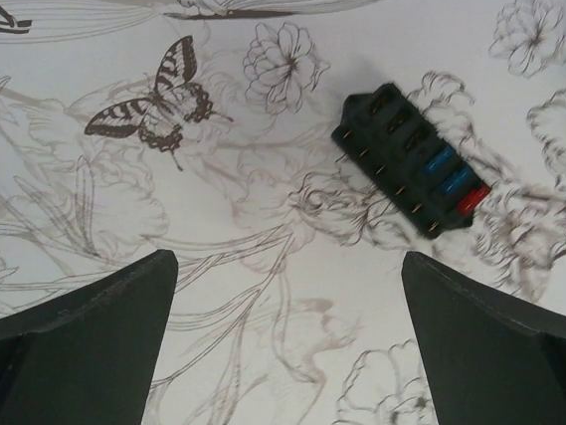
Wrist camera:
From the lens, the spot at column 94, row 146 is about 10 inches away.
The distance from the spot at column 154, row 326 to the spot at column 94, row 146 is 6 inches.
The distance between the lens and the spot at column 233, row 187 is 10 inches.
